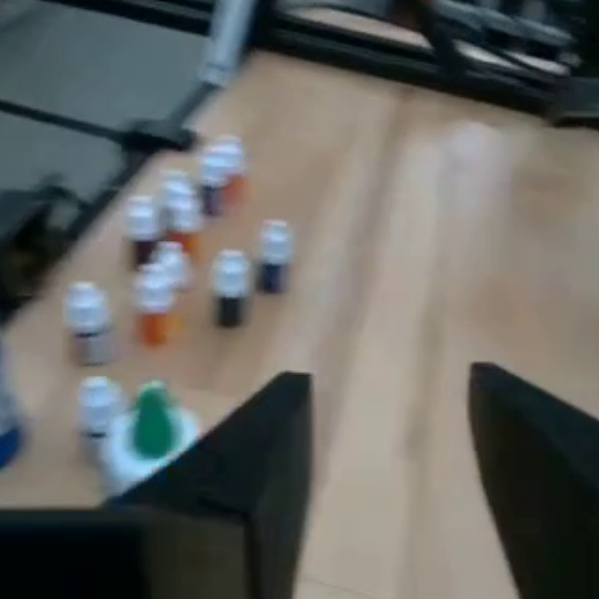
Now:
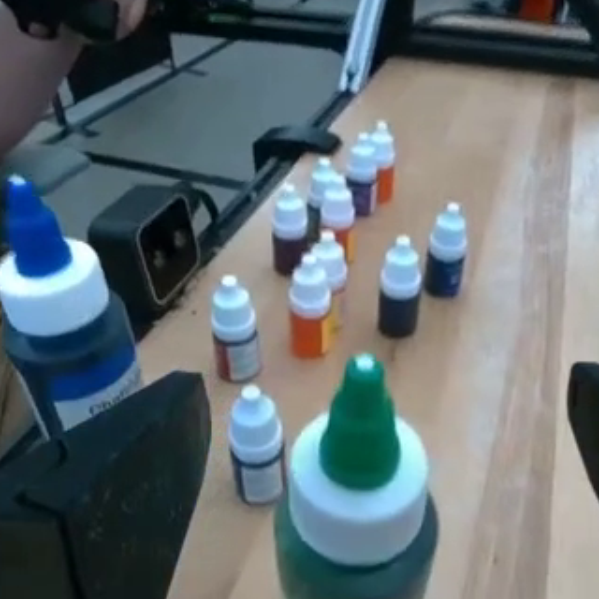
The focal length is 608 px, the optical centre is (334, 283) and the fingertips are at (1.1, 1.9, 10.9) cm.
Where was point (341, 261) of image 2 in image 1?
[185, 264]
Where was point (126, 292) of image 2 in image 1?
out of view
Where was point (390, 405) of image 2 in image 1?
[175, 411]
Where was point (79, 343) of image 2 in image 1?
out of view
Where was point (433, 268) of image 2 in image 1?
[263, 270]
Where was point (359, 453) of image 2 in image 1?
[153, 439]
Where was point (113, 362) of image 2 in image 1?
out of view
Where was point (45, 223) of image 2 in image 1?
out of view
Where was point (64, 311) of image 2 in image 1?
out of view
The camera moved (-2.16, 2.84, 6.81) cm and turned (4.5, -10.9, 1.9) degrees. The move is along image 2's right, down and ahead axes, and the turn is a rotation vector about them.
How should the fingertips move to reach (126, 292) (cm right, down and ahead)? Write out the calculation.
Match in image 1: out of view, so can't triangulate
Estimated depth ≈ 27.7 cm
Right of the camera = (x - centre x) · depth / focal length = (126 - 334) · 27.7 / 608 = -9.5 cm
Down from the camera = (y - centre y) · depth / focal length = (292 - 283) · 27.7 / 608 = 0.4 cm
From the fingertips = (right, down, depth) - fingertips = (-9.5, 0.4, 27.7) - (1.1, 1.9, 10.9) = (-10.6, -1.5, 16.8) cm
Between the fingers? no
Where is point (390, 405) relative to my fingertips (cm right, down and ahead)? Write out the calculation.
Match in image 1: (175, 411)
Lens distortion: small
With the camera's turn undone = (175, 411) rotated by (-4.5, 10.9, -1.9) degrees = (297, 461)
Disparity in x = 297 - 390 = -93 px
Pixels from centre = 297 - 334 = -37 px
Depth = (focal length · move right - pixels from centre · move ahead) / disparity = (608 · (-2.16) - (-37) · 6.81) / (-93) = (-1313.28 - (-251.97)) / (-93) = -1061.31 / (-93) = 11.4 cm
Right of the camera = (x - centre x) · depth / focal length = (390 - 334) · 11.4 / 608 = 1.1 cm
Down from the camera = (y - centre y) · depth / focal length = (405 - 283) · 11.4 / 608 = 2.3 cm
From the fingertips = (right, down, depth) - fingertips = (1.1, 2.3, 11.4) - (1.1, 1.9, 10.9) = (0.0, 0.4, 0.5) cm
Between the fingers? yes
